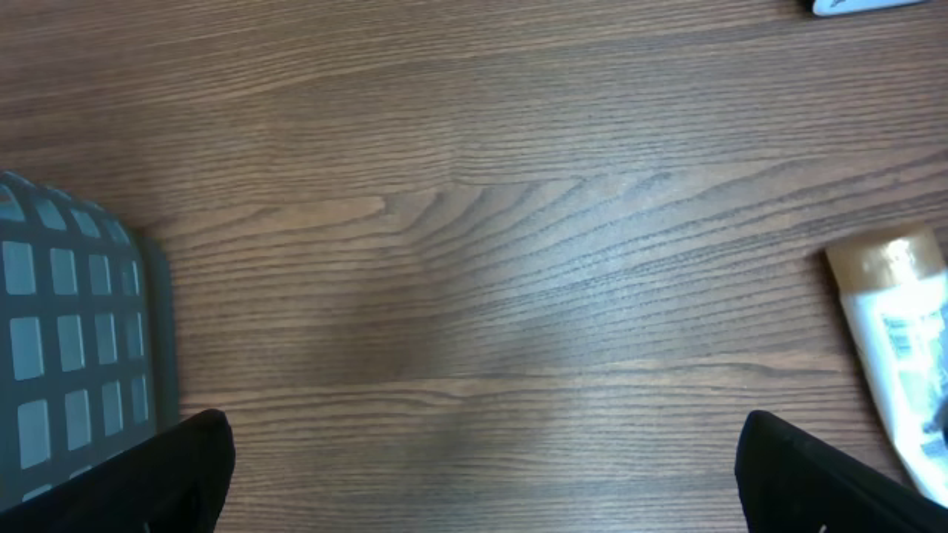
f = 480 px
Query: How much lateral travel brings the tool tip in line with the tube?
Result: right 243 millimeters
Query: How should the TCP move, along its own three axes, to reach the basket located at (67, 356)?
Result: left 191 millimeters, then down 63 millimeters, then forward 111 millimeters
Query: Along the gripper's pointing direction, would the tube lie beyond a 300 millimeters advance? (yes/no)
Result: no
